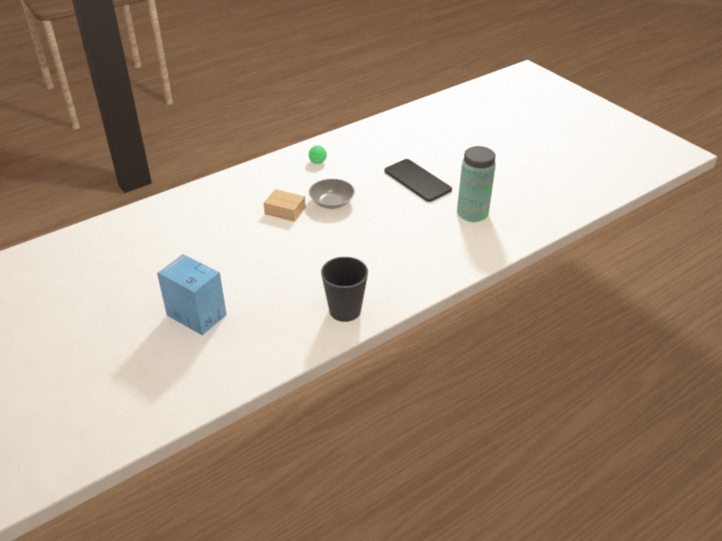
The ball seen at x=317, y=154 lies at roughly 1.6 m from the camera.
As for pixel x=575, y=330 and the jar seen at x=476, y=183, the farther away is pixel x=575, y=330.
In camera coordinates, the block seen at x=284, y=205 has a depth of 1.4 m.
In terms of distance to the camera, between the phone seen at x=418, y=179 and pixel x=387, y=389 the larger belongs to pixel x=387, y=389.
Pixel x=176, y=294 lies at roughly 1.2 m from the camera.
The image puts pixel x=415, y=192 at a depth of 1.5 m.
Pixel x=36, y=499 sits 1.0 m from the camera.
